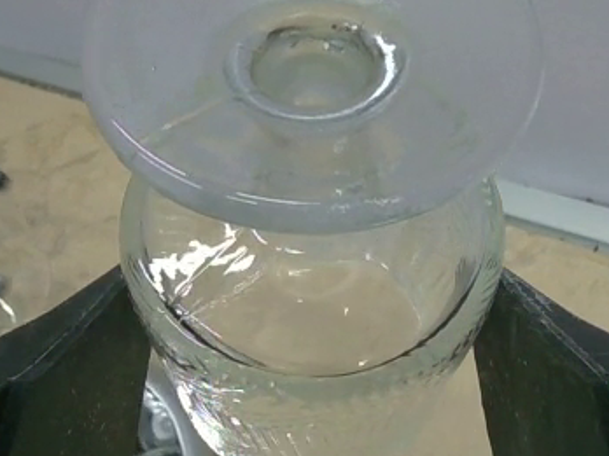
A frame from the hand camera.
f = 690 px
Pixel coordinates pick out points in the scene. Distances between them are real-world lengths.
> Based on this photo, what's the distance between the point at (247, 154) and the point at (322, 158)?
0.009 m
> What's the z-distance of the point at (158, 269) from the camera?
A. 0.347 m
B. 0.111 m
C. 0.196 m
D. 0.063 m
B
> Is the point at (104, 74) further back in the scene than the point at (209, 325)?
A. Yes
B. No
B
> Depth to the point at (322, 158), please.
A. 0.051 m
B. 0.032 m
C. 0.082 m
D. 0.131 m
C
